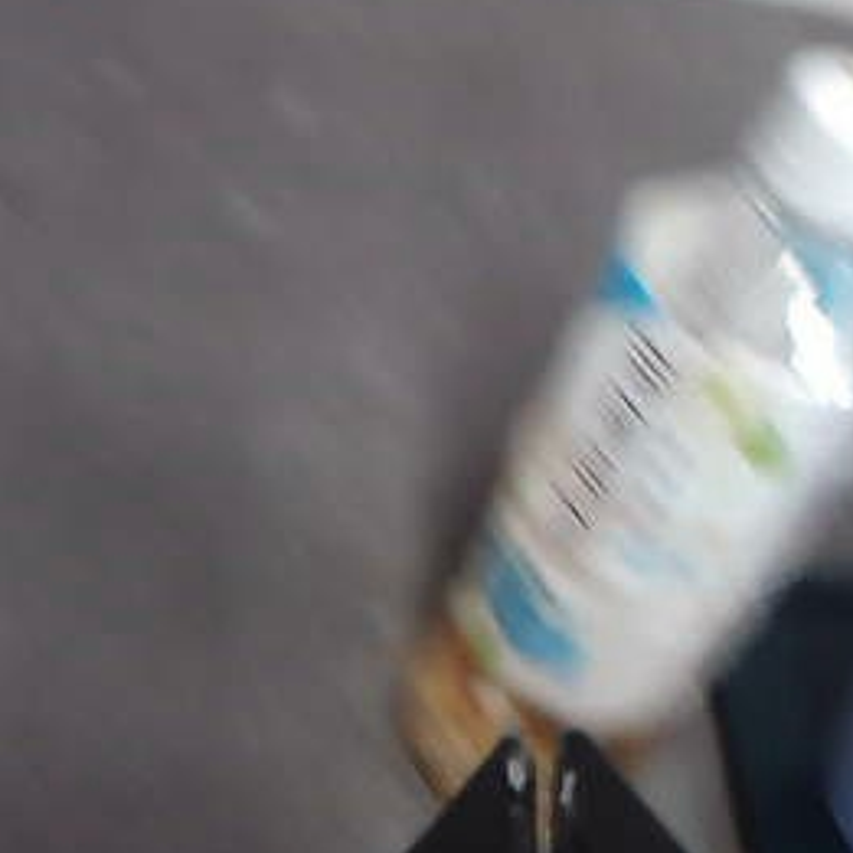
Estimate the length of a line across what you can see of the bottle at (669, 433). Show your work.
Actual size ~ 6.0 cm
Endpoints: (551, 376), (819, 506)
Apparent size = sqrt((819 - 551)**2 + (506 - 376)**2) = 298 px
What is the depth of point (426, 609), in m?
0.421
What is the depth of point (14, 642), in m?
0.375
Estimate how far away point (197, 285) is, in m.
0.482
